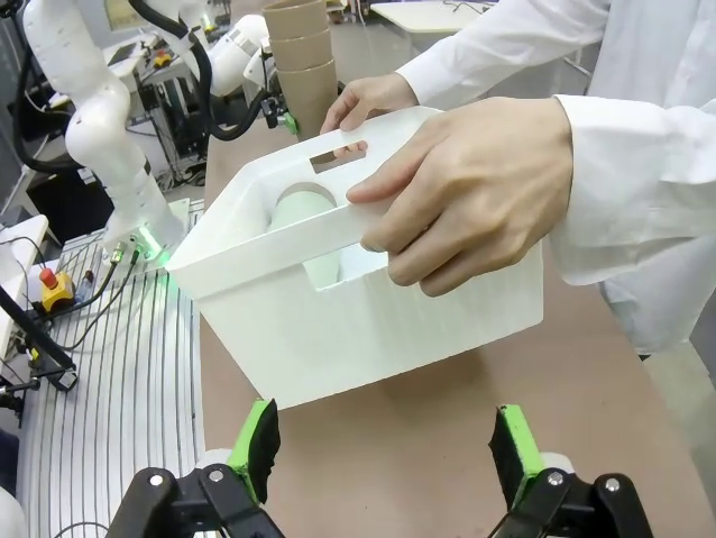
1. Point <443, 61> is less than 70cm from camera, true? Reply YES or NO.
YES
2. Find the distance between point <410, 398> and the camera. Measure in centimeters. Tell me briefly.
Approximately 47.6cm.
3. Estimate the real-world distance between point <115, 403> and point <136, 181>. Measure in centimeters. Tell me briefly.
45.5cm or so.
